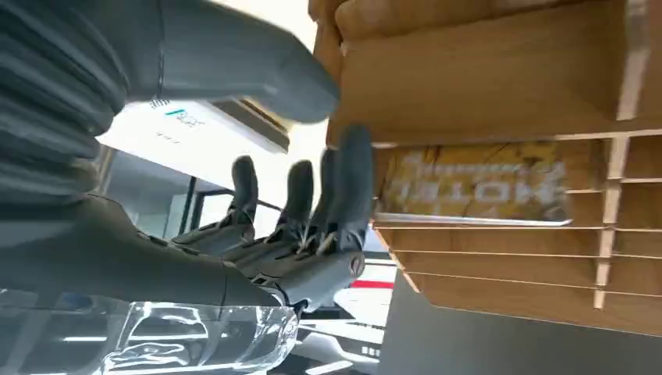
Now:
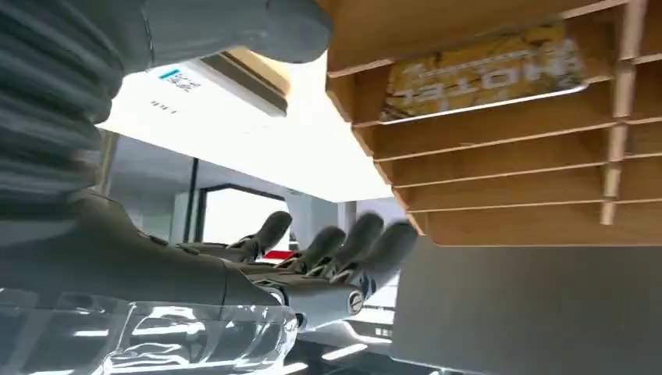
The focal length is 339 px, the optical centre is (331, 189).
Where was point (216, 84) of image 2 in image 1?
[221, 124]
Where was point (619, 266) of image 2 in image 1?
[606, 330]
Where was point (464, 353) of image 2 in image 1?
out of view
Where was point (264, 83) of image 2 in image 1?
[269, 121]
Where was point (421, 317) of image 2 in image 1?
[406, 361]
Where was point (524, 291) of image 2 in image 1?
[510, 345]
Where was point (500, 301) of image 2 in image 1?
[487, 352]
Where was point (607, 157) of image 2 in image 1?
[597, 253]
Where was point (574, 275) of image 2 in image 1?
[561, 334]
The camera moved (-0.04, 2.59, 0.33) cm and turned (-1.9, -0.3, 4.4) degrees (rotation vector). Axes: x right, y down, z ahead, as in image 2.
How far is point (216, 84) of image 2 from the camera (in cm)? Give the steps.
Same point in image 1: (221, 124)
Lens distortion: small
With the camera's turn undone = (221, 124) rotated by (1.9, 0.3, -4.4) degrees = (217, 121)
Shift in y = 121 − 84 = 37 px
Pixels from centre = 121 − 189 = -68 px
Depth = (focal length × move down − pixels from centre × move ahead) ÷ shift = (339 × 2.59 − (-68) × 0.33) ÷ 37 = (878.01 − (-22.44)) ÷ 37 = 900.45 ÷ 37 = 24.3 cm
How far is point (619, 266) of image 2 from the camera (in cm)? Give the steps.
Same point in image 1: (606, 330)
Lens distortion: small
With the camera's turn undone = (606, 330) rotated by (1.9, 0.3, -4.4) degrees = (615, 296)
Shift in y = 296 − 266 = 30 px
Pixels from centre = 296 − 189 = 107 px
Depth = (focal length × move down − pixels from centre × move ahead) ÷ shift = (339 × 2.59 − 107 × 0.33) ÷ 30 = (878.01 − 35.31) ÷ 30 = 842.7 ÷ 30 = 28.1 cm
